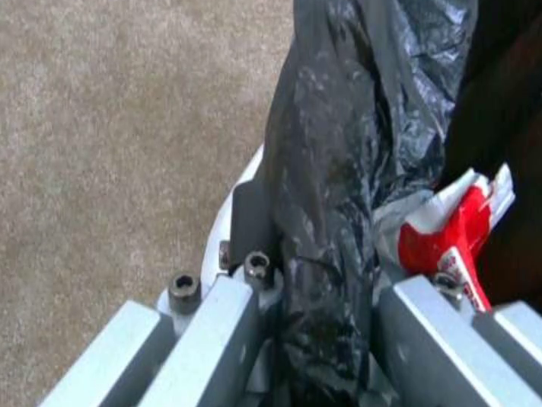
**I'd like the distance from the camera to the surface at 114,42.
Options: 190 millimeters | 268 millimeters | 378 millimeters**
378 millimeters

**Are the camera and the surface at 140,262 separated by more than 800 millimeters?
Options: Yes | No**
No

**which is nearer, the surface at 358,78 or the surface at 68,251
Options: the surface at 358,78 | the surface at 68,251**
the surface at 358,78

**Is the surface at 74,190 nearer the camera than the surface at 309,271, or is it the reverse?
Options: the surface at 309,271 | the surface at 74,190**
the surface at 309,271

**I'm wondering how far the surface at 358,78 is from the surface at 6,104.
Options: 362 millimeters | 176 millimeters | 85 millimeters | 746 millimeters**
362 millimeters

